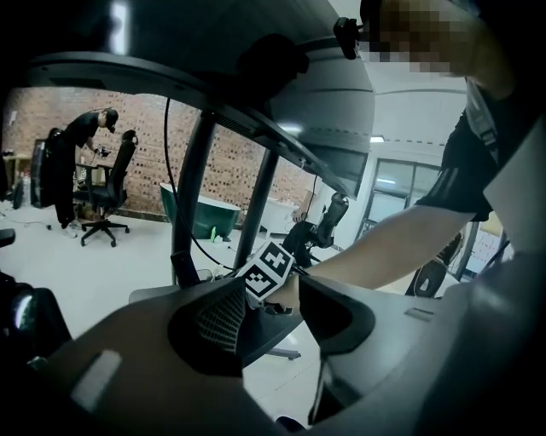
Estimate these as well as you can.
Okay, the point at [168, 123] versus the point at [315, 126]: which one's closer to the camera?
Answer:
point at [315, 126]
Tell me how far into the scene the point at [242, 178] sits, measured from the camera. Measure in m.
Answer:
2.47
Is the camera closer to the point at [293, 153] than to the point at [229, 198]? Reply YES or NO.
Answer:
YES.
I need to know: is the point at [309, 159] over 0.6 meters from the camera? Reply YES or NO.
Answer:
NO.
